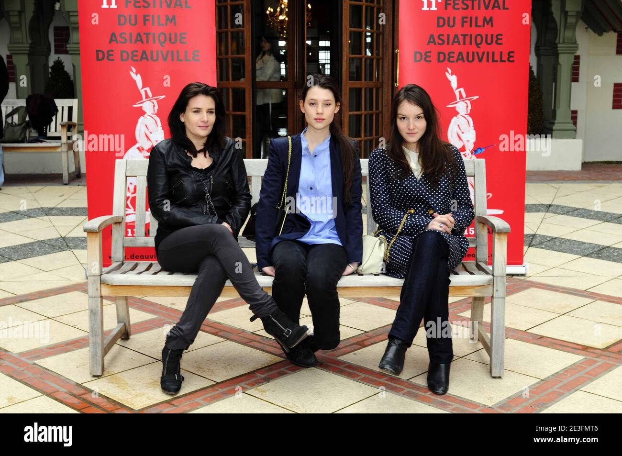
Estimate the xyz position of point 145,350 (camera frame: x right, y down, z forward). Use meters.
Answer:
(-0.89, 0.66, 4.01)

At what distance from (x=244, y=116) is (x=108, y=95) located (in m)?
2.89

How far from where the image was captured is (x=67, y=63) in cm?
1207

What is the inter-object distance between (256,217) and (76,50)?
25.5 ft

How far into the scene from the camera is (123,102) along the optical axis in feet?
17.0

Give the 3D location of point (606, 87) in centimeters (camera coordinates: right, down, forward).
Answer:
(487, -232, 1230)

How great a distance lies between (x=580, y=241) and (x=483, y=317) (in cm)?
276

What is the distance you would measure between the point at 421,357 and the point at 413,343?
22 cm

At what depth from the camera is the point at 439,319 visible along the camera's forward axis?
3.45 metres

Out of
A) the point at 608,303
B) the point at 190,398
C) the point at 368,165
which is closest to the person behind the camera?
the point at 190,398

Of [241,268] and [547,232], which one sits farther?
[547,232]

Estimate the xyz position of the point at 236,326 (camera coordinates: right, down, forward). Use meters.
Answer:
(-0.44, 0.58, 4.43)

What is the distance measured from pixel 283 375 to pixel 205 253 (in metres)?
0.71

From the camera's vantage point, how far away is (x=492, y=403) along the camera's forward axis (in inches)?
130

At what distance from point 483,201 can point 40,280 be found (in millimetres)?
3229

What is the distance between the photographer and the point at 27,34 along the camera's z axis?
37.1 ft

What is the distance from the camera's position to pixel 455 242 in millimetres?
3645

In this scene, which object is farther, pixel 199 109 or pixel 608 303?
pixel 608 303

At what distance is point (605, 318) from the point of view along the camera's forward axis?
452 centimetres

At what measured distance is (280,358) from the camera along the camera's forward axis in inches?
153

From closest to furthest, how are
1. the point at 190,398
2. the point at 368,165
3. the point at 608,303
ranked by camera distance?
the point at 190,398 → the point at 368,165 → the point at 608,303

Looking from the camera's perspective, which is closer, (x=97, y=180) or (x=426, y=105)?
(x=426, y=105)

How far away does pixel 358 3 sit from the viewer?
8.05 meters
